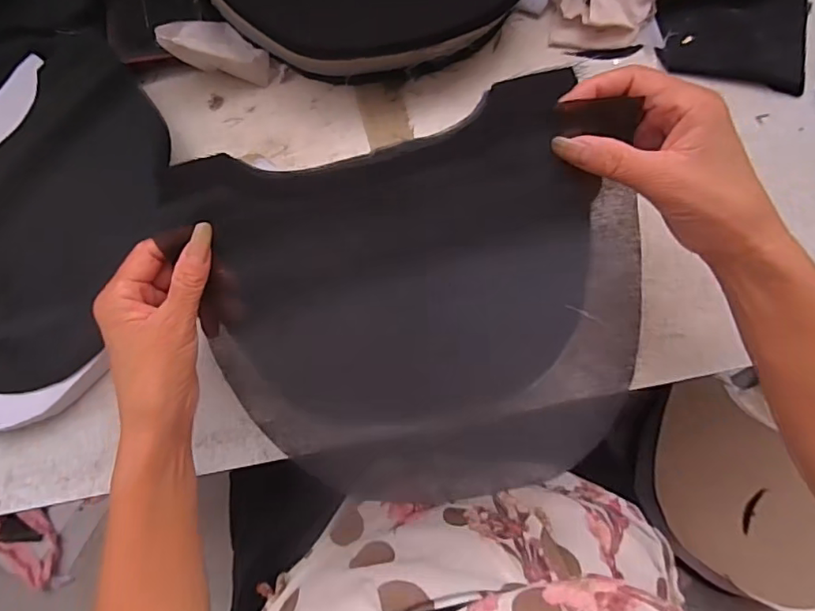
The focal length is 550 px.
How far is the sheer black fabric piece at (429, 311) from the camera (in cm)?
31.7
